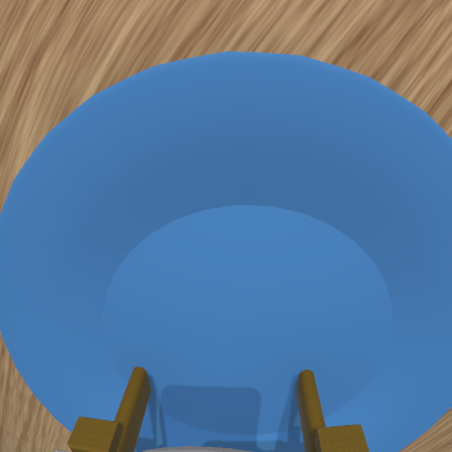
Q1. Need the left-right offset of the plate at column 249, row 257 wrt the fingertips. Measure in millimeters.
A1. 13 millimeters right.

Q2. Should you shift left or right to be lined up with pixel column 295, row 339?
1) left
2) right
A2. 2

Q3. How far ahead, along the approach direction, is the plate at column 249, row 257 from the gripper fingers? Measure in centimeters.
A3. 0.6 centimeters.

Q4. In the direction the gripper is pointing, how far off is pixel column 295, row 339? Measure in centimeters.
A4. 0.7 centimeters.

